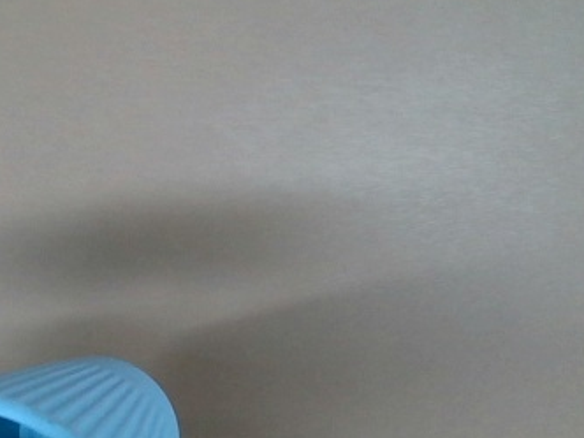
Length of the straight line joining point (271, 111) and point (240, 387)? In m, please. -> 0.108 m
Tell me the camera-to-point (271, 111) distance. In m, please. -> 0.264 m
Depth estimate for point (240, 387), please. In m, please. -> 0.266 m
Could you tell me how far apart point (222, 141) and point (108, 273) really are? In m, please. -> 0.069 m
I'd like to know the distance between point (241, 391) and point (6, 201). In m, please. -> 0.121 m
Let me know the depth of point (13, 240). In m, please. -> 0.263 m
